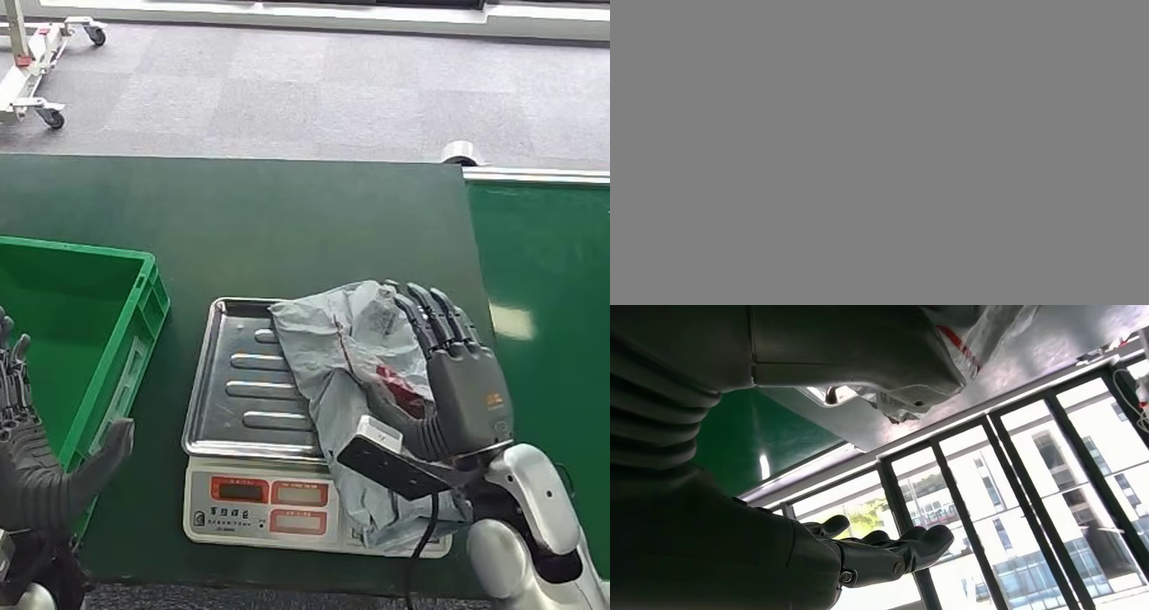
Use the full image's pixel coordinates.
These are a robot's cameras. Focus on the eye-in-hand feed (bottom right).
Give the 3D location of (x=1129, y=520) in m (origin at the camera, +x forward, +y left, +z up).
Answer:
(2.094, -1.859, -0.470)

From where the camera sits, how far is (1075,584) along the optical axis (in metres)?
2.125

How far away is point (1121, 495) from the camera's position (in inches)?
84.82

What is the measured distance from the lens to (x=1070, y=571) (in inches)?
84.85

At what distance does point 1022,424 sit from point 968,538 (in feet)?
3.681

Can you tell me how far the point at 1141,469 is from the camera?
214.7 cm

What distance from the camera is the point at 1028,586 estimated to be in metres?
2.228

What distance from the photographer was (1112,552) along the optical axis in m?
2.100

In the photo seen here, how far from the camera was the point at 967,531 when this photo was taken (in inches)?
98.94

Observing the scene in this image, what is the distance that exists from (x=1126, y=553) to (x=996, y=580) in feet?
3.071

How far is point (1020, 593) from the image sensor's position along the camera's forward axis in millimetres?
2234

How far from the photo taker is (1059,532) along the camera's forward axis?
7.400 ft

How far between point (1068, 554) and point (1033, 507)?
1.375 ft

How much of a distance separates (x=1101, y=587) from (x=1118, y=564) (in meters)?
0.211

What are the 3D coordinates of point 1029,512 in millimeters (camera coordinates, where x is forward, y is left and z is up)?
(2352, -1244, -457)

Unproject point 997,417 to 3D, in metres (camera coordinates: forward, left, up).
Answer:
(2.568, -1.067, 0.360)
